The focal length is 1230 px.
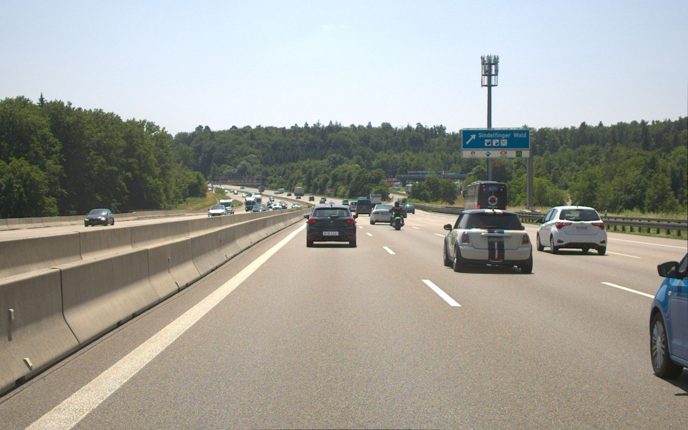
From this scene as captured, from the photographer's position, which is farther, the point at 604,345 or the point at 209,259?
the point at 209,259

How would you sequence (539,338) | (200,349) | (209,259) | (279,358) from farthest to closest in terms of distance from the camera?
(209,259)
(539,338)
(200,349)
(279,358)

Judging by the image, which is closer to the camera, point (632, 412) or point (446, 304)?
point (632, 412)

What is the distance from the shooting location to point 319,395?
975 cm

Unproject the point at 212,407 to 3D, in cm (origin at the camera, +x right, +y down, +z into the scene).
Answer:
(-96, 146, 913)

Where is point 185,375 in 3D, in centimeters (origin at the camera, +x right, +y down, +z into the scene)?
(-138, 144, 1079)

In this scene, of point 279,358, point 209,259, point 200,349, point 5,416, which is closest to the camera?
point 5,416

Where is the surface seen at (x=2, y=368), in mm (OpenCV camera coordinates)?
(-2627, 1215, 9506)

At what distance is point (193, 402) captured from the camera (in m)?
9.30

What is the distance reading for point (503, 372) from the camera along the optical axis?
11085mm

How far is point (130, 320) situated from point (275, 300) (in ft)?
14.4

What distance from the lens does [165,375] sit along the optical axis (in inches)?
424

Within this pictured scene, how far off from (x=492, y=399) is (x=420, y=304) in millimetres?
9082

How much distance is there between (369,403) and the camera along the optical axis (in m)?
9.32

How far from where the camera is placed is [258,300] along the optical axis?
62.3 feet

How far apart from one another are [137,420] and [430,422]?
2.05 metres

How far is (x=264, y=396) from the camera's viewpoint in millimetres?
9548

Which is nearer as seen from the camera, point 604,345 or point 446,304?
point 604,345

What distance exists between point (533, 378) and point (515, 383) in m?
0.39

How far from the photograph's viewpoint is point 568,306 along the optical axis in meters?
18.4

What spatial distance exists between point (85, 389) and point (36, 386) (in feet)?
1.40

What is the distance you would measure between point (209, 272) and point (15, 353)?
14415mm

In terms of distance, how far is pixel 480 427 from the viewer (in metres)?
8.41
